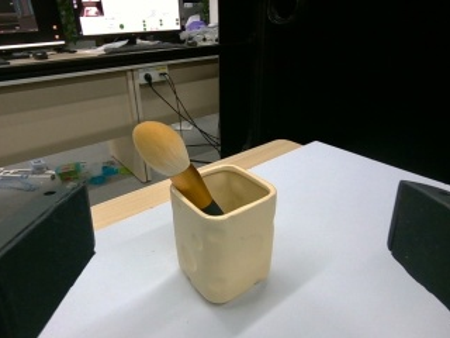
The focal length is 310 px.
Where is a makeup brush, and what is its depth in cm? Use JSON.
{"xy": [159, 144], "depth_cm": 25.8}
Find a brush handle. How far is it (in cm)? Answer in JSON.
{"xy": [189, 182], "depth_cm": 28.1}
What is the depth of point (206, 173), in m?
0.321
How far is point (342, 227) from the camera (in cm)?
40.7
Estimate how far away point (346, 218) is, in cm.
42.4
